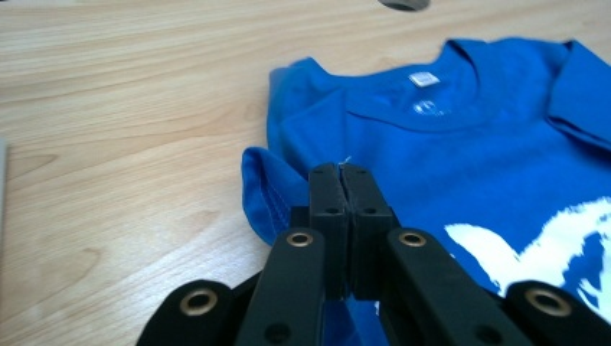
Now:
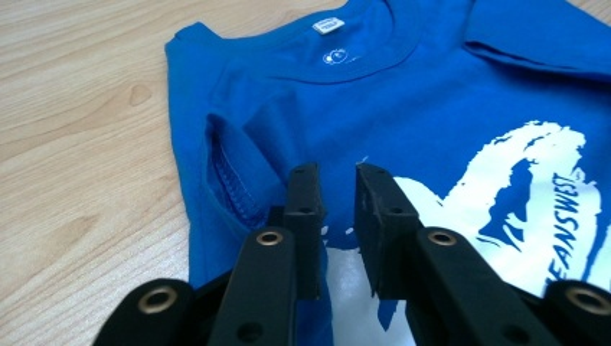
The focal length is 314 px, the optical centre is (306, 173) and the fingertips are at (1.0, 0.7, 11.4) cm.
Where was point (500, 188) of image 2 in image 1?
[573, 255]
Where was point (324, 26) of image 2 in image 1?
[421, 80]
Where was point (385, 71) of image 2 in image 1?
[471, 128]
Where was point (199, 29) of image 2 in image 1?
[309, 62]
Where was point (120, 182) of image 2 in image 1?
[237, 186]
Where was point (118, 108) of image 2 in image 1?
[235, 121]
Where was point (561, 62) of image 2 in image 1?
out of view
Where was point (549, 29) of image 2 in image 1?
out of view
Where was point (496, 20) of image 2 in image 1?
[578, 100]
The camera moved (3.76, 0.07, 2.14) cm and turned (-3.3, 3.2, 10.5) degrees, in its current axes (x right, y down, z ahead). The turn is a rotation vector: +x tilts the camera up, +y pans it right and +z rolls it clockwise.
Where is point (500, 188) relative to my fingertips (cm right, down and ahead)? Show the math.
Match in image 1: (573, 255)
Lens distortion: small
Corrected for the turn = (573, 255) rotated by (3.3, -3.2, -10.5) degrees = (550, 187)
Shift in x = 550 - 500 = 50 px
Pixels from centre = 550 - 306 = 244 px
Depth = (focal length * move right - pixels from centre * move ahead) / shift = (314 * 3.76 - 244 * 2.14) / 50 = (1180.64 - 522.16) / 50 = 658.48 / 50 = 13.2 cm
Right of the camera = (x - centre x) * depth / focal length = (500 - 306) * 13.2 / 314 = 8.2 cm
Down from the camera = (y - centre y) * depth / focal length = (188 - 173) * 13.2 / 314 = 0.6 cm
Offset = (right, down, depth) - fingertips = (8.2, 0.6, 13.2) - (1.0, 0.7, 11.4) = (7.2, -0.1, 1.8) cm
If I closed now, would that point be between the fingertips? no
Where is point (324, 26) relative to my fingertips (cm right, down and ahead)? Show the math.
Match in image 1: (421, 80)
Lens distortion: small
Corrected for the turn = (421, 80) rotated by (3.3, -3.2, -10.5) degrees = (383, 44)
Shift in x = 383 - 324 = 59 px
Pixels from centre = 383 - 306 = 77 px
Depth = (focal length * move right - pixels from centre * move ahead) / shift = (314 * 3.76 - 77 * 2.14) / 59 = (1180.64 - 164.78) / 59 = 1015.86 / 59 = 17.2 cm
Right of the camera = (x - centre x) * depth / focal length = (324 - 306) * 17.2 / 314 = 1.0 cm
Down from the camera = (y - centre y) * depth / focal length = (26 - 173) * 17.2 / 314 = -8.1 cm
Offset = (right, down, depth) - fingertips = (1.0, -8.1, 17.2) - (1.0, 0.7, 11.4) = (0.0, -8.8, 5.8) cm
If I closed now, would that point be between the fingertips? no
